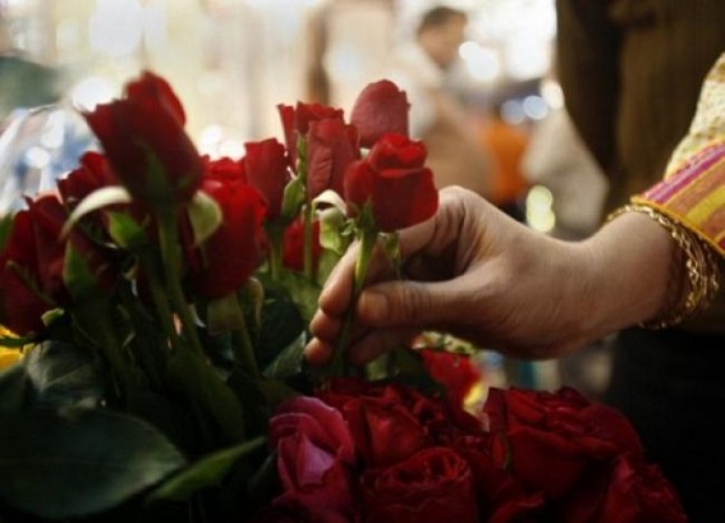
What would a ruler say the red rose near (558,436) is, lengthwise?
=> 63 mm.
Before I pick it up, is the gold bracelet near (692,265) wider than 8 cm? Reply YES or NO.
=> NO.
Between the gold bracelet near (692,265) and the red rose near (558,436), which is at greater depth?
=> The gold bracelet.
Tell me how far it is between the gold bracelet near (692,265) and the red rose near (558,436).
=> 212 mm.
